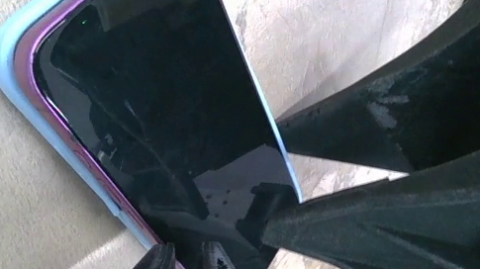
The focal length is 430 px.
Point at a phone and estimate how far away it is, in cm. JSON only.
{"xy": [124, 71], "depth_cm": 12.2}
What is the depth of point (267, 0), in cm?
17.9
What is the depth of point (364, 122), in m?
0.186
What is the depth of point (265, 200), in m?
0.183
